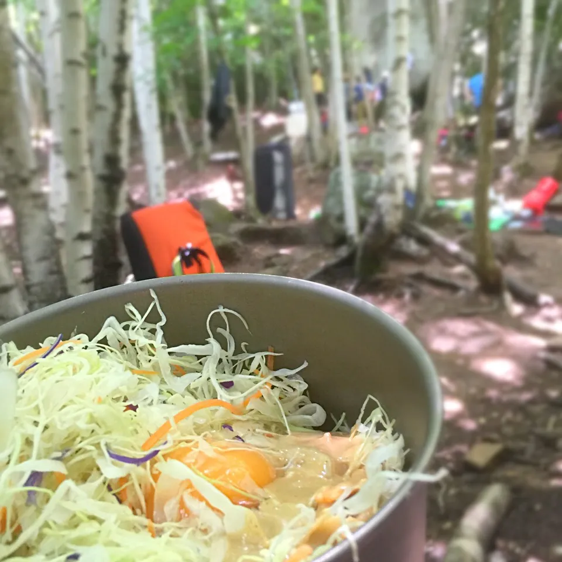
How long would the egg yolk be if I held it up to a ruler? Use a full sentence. The estimated length of the egg yolk is 4.1 cm.
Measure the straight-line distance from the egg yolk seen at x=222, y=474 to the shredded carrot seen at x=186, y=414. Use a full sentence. The egg yolk seen at x=222, y=474 and the shredded carrot seen at x=186, y=414 sit about 2.5 cm from each other.
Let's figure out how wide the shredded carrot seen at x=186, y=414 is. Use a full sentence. The span of the shredded carrot seen at x=186, y=414 from edge to edge is 0.3 cm.
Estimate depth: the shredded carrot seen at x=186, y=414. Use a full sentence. The distance between the lens and the shredded carrot seen at x=186, y=414 is 28.2 cm.
